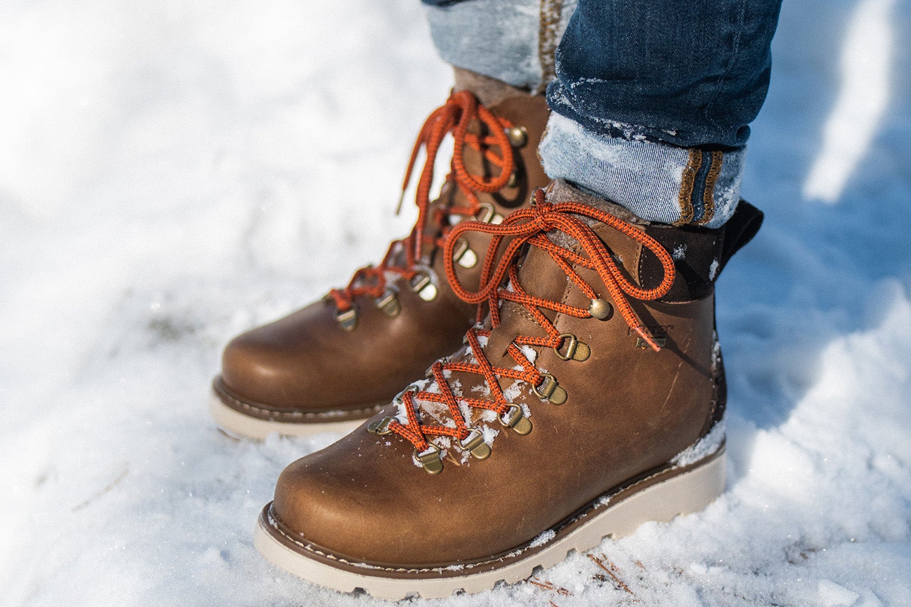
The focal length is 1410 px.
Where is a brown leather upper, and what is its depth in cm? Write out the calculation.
Position in the image: (531, 466)
Edges: (316, 544), (714, 332)
Apparent size = √((714 - 316)² + (544 - 332)²) = 451 px
True size ≈ 24.7 cm
Distance from the camera = focal length × true size / apparent size = 1410 × 24.7 / 451 = 77.2 cm
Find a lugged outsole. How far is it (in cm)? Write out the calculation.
Position in the image: (523, 564)
Edges: (279, 567), (720, 493)
Apparent size = √((720 - 279)² + (567 - 493)²) = 447 px
True size ≈ 24.7 cm
Distance from the camera = focal length × true size / apparent size = 1410 × 24.7 / 447 = 77.9 cm
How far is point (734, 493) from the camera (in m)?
0.85
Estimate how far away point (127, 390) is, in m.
0.97
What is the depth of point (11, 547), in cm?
87.1
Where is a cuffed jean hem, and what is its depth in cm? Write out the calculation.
Position in the image: (646, 174)
Edges: (541, 145), (738, 197)
Apparent size = √((738 - 541)² + (197 - 145)²) = 204 px
True size ≈ 11.1 cm
Distance from the camera = focal length × true size / apparent size = 1410 × 11.1 / 204 = 76.7 cm
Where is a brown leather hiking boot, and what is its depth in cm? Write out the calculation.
Position in the image: (531, 413)
Edges: (320, 582), (760, 220)
Apparent size = √((760 - 320)² + (582 - 220)²) = 570 px
True size ≈ 31.6 cm
Distance from the camera = focal length × true size / apparent size = 1410 × 31.6 / 570 = 78.2 cm
